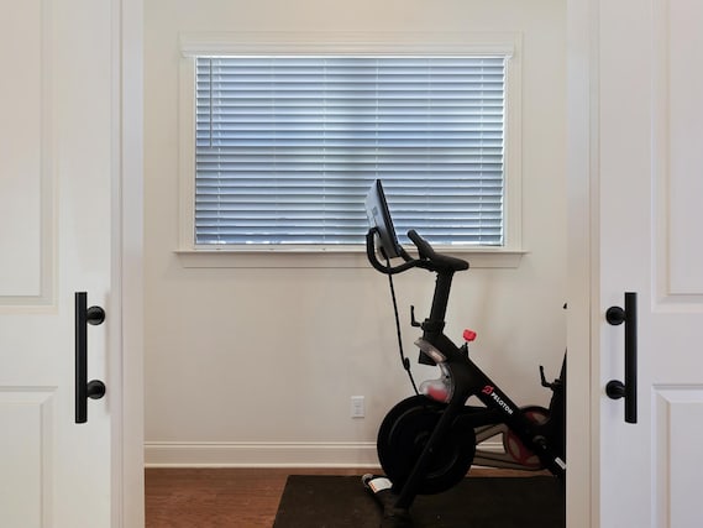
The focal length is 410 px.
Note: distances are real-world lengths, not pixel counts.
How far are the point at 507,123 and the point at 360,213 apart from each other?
0.96 meters

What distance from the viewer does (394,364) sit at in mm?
2282

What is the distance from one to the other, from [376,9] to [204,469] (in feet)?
8.91

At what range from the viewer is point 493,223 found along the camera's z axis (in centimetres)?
232

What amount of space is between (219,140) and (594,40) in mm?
1876

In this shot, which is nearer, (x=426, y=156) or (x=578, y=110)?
(x=578, y=110)

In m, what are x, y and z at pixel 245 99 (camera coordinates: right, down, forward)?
(-0.60, -0.93, 2.30)

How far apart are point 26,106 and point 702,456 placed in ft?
6.04

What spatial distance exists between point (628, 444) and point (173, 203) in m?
2.26

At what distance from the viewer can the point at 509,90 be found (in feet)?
7.39

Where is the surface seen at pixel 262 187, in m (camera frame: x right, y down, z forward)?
(-0.50, -0.43, 2.31)

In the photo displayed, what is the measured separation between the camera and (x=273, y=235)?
2316 millimetres

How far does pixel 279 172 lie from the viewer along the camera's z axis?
2.31 metres

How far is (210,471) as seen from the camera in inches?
88.0

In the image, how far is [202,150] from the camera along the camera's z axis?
90.7 inches

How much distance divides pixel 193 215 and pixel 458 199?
1.50 m

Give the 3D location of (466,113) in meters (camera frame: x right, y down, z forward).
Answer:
(0.64, -0.85, 2.28)

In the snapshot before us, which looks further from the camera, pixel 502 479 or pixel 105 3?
pixel 502 479

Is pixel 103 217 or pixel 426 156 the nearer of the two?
pixel 103 217

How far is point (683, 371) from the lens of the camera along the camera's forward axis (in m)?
0.99

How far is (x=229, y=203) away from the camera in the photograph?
2310mm
